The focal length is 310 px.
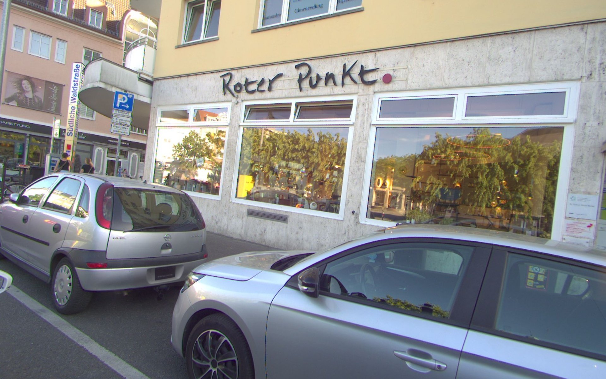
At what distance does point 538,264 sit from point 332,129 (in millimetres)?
5811

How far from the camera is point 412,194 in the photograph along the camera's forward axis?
11.4 metres

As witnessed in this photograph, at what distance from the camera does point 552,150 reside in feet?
22.9

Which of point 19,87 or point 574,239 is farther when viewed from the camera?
point 19,87

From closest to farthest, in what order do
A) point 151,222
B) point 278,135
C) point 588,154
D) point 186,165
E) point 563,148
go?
point 151,222
point 588,154
point 563,148
point 186,165
point 278,135

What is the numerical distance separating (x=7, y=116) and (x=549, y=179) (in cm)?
2922

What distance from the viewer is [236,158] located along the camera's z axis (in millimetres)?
8229

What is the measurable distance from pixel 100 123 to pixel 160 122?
18.1 m

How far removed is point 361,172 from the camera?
6423 mm

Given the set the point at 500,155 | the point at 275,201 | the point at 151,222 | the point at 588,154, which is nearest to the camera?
the point at 151,222

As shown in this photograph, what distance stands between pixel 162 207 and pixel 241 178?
472cm

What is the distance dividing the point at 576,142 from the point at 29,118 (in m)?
28.8

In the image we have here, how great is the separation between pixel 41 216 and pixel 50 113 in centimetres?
2447

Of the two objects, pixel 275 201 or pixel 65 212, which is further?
pixel 275 201

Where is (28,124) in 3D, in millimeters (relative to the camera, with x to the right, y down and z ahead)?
(-18906, -4819, 21375)

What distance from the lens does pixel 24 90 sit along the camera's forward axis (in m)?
21.2

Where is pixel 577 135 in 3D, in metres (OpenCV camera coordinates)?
(4.14, -0.91, 4.72)

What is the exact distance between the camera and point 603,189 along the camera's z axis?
455 centimetres

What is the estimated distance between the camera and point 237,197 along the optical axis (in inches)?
326

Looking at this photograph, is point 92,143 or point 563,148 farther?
point 92,143

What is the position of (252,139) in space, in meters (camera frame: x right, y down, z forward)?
(-1.43, -1.57, 8.68)

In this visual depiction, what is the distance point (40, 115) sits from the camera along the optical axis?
21783 mm

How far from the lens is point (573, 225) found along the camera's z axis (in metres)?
4.72
